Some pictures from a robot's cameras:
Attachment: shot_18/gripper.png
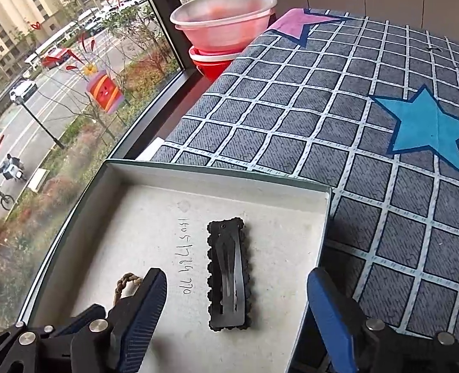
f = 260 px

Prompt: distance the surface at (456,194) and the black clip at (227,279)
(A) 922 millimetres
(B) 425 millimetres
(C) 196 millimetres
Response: (C) 196 millimetres

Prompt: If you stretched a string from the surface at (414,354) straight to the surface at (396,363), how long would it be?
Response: 12 millimetres

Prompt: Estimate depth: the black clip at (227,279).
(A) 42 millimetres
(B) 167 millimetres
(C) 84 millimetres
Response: (B) 167 millimetres

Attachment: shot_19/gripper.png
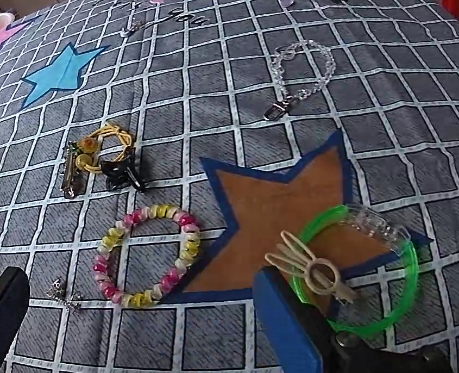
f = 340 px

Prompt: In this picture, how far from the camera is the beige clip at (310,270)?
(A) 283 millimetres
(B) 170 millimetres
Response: (B) 170 millimetres

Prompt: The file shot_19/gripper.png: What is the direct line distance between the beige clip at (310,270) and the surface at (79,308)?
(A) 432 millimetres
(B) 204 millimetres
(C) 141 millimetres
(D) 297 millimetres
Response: (C) 141 millimetres

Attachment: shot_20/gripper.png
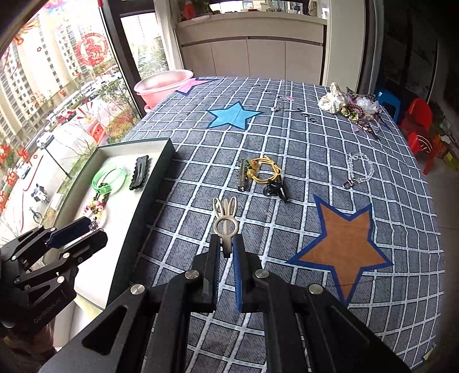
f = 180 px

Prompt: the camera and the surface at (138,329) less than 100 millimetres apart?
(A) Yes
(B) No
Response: (A) Yes

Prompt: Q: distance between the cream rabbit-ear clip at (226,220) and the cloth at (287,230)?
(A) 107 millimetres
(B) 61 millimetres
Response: (A) 107 millimetres

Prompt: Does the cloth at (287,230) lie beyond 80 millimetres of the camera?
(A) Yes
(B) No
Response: (A) Yes

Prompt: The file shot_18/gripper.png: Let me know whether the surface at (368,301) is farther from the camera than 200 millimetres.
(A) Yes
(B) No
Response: (B) No

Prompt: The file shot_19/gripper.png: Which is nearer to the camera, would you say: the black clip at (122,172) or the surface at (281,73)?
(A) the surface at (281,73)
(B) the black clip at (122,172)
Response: (B) the black clip at (122,172)

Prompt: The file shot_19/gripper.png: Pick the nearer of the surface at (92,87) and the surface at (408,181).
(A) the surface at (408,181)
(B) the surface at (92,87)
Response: (A) the surface at (408,181)

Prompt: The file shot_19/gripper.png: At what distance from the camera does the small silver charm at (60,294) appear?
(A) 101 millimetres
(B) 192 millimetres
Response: (B) 192 millimetres

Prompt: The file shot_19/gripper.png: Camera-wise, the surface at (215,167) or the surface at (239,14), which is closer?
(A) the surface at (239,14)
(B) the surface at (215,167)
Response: (B) the surface at (215,167)

